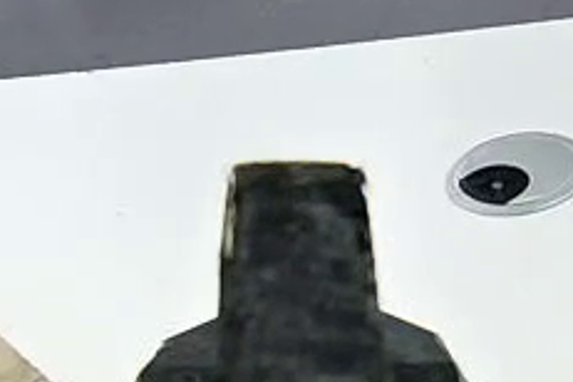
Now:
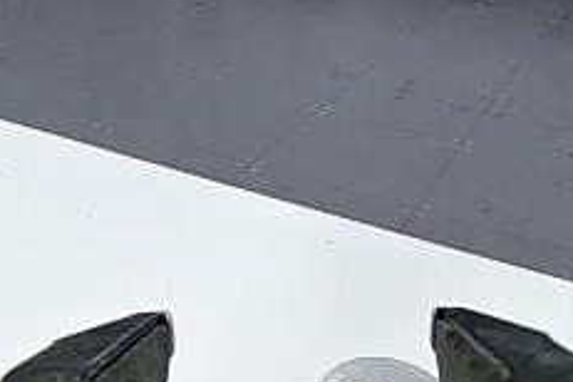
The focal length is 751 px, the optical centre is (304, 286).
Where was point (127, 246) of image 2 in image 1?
[241, 126]
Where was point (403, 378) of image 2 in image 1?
[530, 146]
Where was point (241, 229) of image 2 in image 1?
[340, 76]
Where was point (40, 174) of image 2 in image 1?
[150, 97]
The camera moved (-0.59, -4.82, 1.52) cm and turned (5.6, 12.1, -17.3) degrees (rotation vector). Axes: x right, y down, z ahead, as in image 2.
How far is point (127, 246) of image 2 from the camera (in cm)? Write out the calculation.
Same point in image 1: (241, 126)
Lens distortion: small
Corrected for the turn = (241, 126) rotated by (-5.6, -12.1, 17.3) degrees = (122, 161)
Shift in y = 161 - 246 = -85 px
Pixels from centre = 161 - 286 = -125 px
Depth = (focal length × move down - pixels from centre × move ahead) / shift = (751 × (-4.82) - (-125) × 1.52) / (-85) = (-3619.82 - (-190)) / (-85) = -3429.82 / (-85) = 40.4 cm
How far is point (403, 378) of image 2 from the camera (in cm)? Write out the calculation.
Same point in image 1: (530, 146)
Lens distortion: small
Corrected for the turn = (530, 146) rotated by (-5.6, -12.1, 17.3) degrees = (385, 271)
Shift in y = 271 - 378 = -107 px
Pixels from centre = 271 - 286 = -15 px
Depth = (focal length × move down - pixels from centre × move ahead) / shift = (751 × (-4.82) - (-15) × 1.52) / (-107) = (-3619.82 - (-22.8)) / (-107) = -3597.02 / (-107) = 33.6 cm
